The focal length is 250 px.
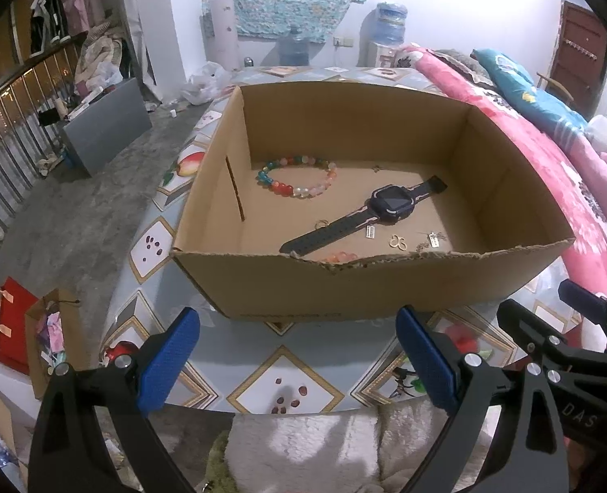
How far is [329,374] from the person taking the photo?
18.2cm

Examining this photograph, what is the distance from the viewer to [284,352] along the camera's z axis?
192 mm

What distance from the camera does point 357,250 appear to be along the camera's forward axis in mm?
246

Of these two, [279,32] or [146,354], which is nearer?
[146,354]

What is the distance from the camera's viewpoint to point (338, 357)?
190 mm

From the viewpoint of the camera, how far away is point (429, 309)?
196mm

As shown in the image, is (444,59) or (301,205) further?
(444,59)

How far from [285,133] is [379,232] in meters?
0.164

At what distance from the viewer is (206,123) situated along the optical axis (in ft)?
1.286

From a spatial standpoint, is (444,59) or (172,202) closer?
(172,202)

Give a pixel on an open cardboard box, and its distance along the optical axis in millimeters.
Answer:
(378, 283), 137 millimeters

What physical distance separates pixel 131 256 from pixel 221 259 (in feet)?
0.679

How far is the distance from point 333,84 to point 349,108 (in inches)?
1.41

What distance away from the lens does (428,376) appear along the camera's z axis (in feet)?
0.241

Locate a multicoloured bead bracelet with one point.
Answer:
(297, 182)

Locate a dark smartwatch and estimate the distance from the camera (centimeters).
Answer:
[392,204], 25.9 centimeters

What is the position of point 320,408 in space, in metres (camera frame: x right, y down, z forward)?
(0.014, 0.129, 0.169)

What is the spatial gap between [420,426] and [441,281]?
0.528 feet

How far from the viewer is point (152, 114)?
1465 mm

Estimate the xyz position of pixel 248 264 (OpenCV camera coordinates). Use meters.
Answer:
(-0.026, 0.009, 0.118)
